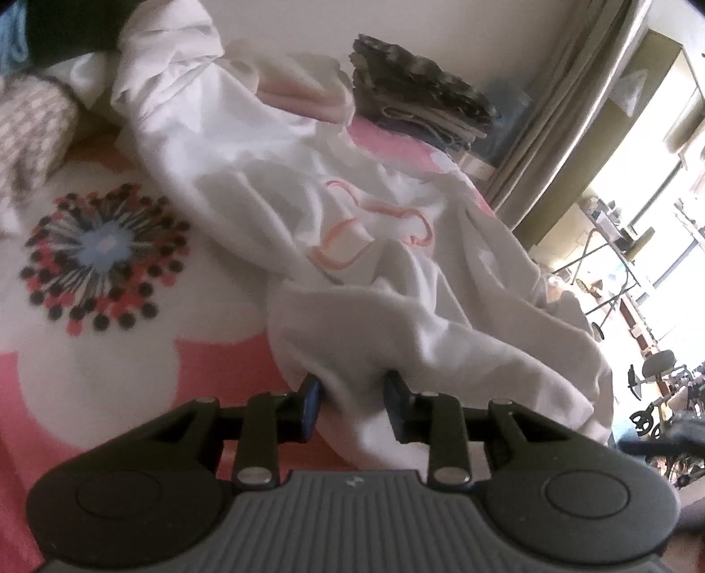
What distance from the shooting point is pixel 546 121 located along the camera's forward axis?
1.248 meters

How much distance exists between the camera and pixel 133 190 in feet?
0.731

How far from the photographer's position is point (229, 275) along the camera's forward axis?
213mm

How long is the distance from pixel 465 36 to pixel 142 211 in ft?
5.437

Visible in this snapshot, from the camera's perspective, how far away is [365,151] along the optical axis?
41.4cm

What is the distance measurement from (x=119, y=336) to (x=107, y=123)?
0.772 ft

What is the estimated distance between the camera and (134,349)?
0.152m

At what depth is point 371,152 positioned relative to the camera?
44.2 centimetres

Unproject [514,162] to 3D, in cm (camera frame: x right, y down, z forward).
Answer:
(80.0, -62.6, 143.7)

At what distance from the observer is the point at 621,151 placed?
4.178 feet

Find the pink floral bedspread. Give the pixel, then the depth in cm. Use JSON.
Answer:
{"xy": [82, 352], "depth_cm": 13.5}

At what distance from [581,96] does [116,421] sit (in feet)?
5.968

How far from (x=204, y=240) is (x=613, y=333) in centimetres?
266.1

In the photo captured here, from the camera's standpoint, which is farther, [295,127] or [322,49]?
[322,49]

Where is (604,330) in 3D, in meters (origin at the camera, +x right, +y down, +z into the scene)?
(1.765, 0.283, 1.830)

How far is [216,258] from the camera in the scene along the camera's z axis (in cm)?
21.7

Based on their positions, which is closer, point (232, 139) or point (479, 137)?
point (232, 139)

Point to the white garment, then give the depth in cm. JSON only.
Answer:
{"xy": [315, 219], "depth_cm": 21.2}
